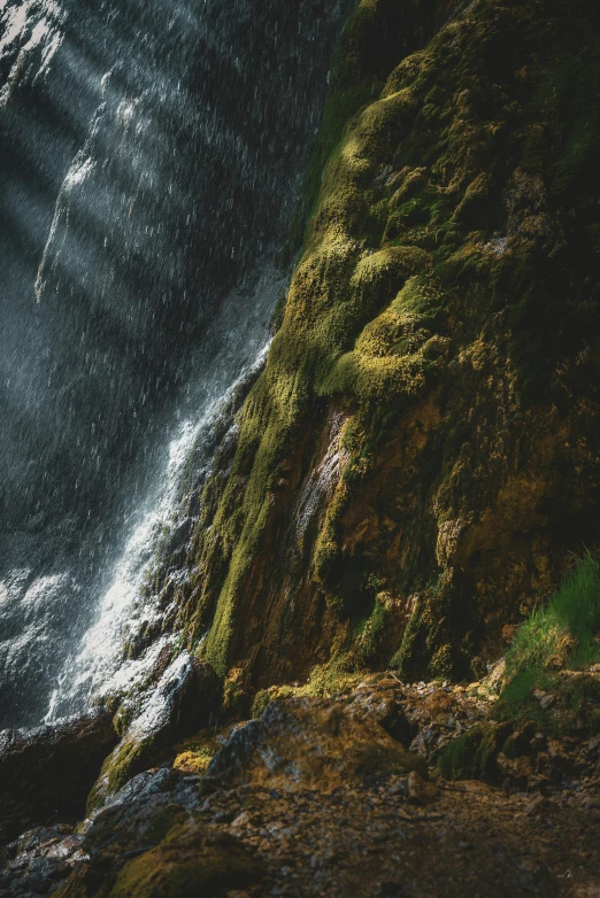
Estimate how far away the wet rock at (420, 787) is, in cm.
291.2
